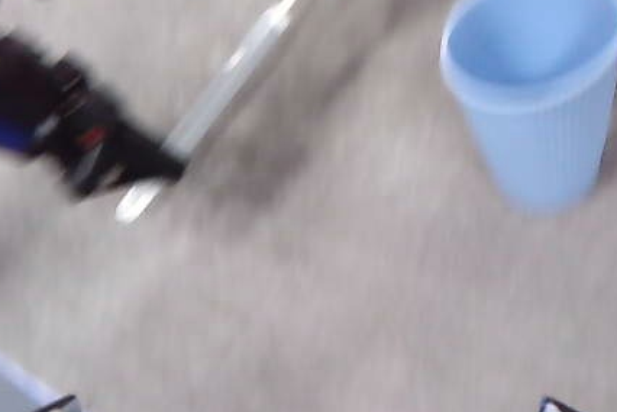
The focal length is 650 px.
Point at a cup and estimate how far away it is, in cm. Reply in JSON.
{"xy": [535, 35], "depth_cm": 33.6}
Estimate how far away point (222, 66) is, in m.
0.545
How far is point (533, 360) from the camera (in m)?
0.342
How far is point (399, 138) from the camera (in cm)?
44.2
